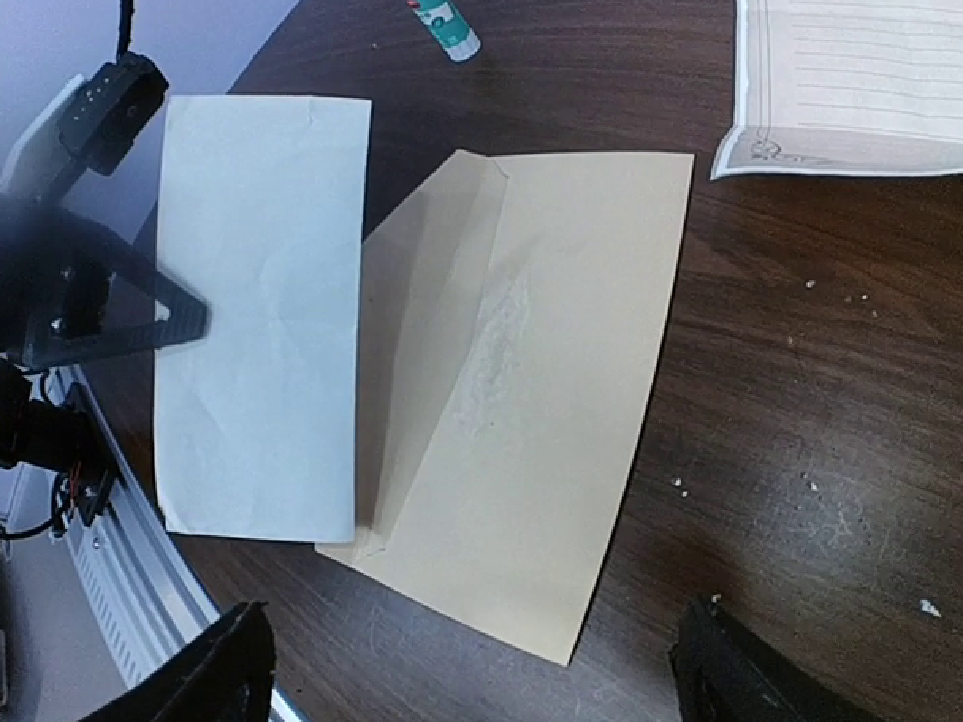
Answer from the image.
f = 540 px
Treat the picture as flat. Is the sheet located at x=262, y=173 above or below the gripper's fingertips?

Above

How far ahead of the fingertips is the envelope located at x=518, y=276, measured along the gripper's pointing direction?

About 17.2 centimeters

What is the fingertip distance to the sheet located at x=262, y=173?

About 18.6 centimeters

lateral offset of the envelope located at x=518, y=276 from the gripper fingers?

2.2 centimeters right

